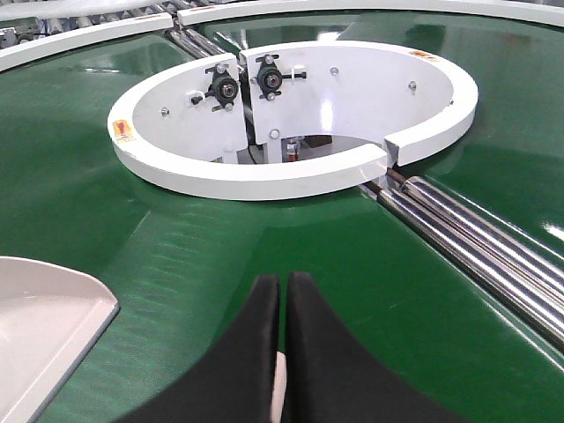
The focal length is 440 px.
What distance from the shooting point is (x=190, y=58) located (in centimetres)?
112.9

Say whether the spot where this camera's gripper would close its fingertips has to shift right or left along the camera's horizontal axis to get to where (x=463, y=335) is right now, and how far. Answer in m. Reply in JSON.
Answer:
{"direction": "right", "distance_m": 0.159}

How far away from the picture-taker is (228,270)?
47.0 centimetres

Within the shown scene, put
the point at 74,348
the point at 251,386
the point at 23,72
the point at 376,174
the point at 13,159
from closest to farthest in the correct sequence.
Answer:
1. the point at 251,386
2. the point at 74,348
3. the point at 376,174
4. the point at 13,159
5. the point at 23,72

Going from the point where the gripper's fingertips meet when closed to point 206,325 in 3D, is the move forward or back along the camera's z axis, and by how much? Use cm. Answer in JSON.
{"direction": "forward", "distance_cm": 29.3}

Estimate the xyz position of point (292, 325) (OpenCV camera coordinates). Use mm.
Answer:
(2, 29, 98)

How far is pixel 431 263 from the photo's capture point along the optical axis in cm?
45.9

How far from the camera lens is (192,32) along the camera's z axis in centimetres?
134.2

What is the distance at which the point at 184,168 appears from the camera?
57.7cm

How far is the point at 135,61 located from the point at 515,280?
101.8cm

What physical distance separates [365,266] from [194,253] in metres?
0.191

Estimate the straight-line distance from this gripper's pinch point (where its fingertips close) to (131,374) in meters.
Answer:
0.312

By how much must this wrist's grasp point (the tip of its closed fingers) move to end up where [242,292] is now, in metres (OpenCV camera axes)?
(-0.041, 0.066, 0.323)

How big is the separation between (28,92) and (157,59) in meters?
0.310

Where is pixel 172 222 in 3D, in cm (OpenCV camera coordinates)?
(-13.7, 3.1, 54.4)

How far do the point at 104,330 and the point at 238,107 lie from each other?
0.693 meters

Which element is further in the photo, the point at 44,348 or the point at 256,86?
the point at 256,86

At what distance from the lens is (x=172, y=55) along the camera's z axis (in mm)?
1151

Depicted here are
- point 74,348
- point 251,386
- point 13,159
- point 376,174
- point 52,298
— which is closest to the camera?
point 251,386

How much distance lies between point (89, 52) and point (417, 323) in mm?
1181

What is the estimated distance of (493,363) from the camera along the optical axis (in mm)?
362

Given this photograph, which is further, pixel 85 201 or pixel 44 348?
pixel 85 201

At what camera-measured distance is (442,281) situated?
43.8 centimetres

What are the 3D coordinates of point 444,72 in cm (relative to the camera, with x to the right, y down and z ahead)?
(29.7, -23.0, 80.8)

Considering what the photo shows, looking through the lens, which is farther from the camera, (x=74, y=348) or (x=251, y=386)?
(x=74, y=348)

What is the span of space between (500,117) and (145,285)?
62.0 cm

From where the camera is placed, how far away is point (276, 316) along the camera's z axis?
0.096 meters
